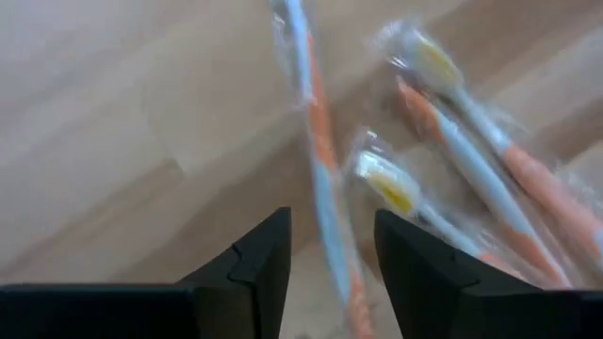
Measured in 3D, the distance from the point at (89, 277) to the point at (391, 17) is 0.18 m.
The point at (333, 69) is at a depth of 0.14 m.
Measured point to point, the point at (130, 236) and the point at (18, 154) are 0.06 m apart.
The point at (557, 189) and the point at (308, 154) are 0.11 m apart.
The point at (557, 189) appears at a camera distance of 0.14 m.
